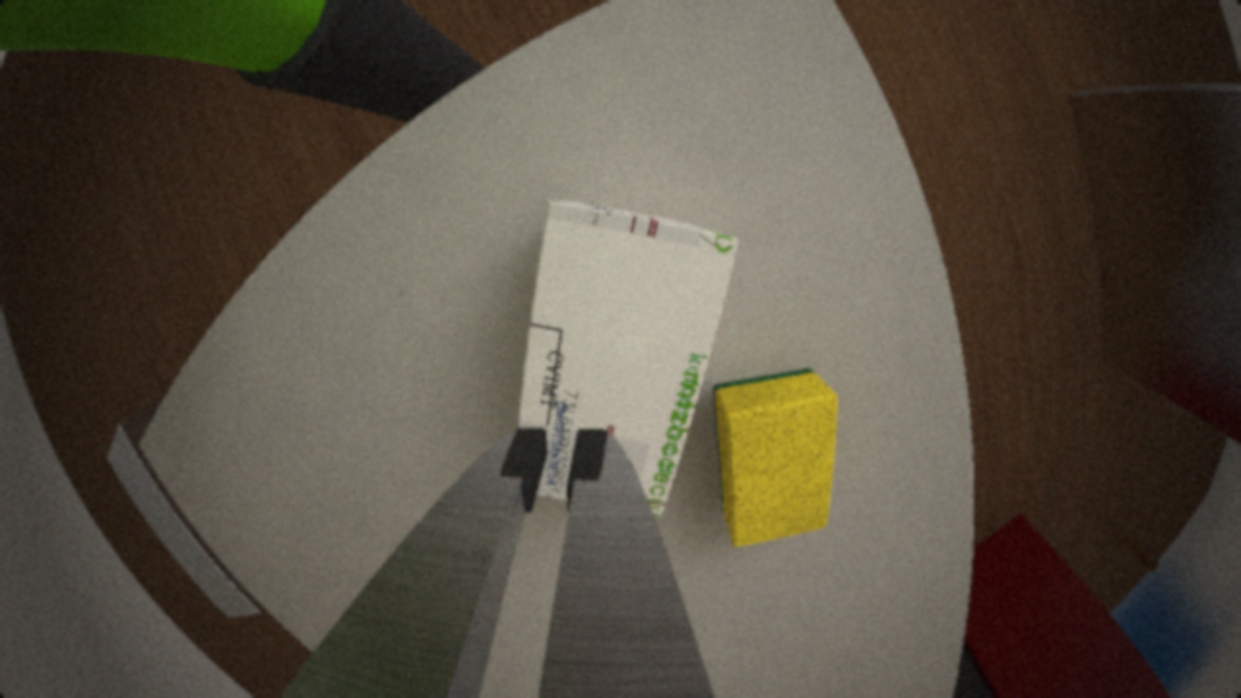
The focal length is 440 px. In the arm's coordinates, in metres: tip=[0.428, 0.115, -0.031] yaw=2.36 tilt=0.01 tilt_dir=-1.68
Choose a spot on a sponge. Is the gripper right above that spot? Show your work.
Sponge: at (776, 454)
Where the gripper would land: (582, 365)
Error right in the picture ≈ 0.089 m
Error up in the picture ≈ -0.053 m
Picture right, in the arm's axes = (cos(yaw), sin(yaw)) = (cos(2.36), sin(2.36)) = (-0.710, 0.704)
Picture up, in the arm's axes = (-sin(yaw), cos(yaw)) = (-0.704, -0.710)
Move = error right · picture right + error up · picture up = 0.089 · (-0.710, 0.704) + (-0.053) · (-0.704, -0.710) = (-0.026, 0.100) m
Goal = tip + move = (0.428, 0.115) + (-0.026, 0.100) = (0.402, 0.215) m
Distance to move = √((-0.026)² + 0.100²) = 0.103 m
Lined up (within 0.02 m)? 0.103 ≥ 0.02, so no
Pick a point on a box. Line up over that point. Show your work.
Box: at (621, 336)
Where the gripper would land: (582, 365)
Error right in the picture ≈ 0.014 m
Error up in the picture ≈ 0.011 m
Picture right, in the arm's axes = (cos(yaw), sin(yaw)) = (cos(2.36), sin(2.36)) = (-0.710, 0.704)
Picture up, in the arm's axes = (-sin(yaw), cos(yaw)) = (-0.704, -0.710)
Move = error right · picture right + error up · picture up = 0.014 · (-0.710, 0.704) + 0.011 · (-0.704, -0.710) = (-0.018, 0.002) m
Goal = tip + move = (0.428, 0.115) + (-0.018, 0.002) = (0.410, 0.117) m
Distance to move = √((-0.018)² + 0.002²) = 0.018 m
Already lined up (within 0.02 m)? 0.018 < 0.02, so yes
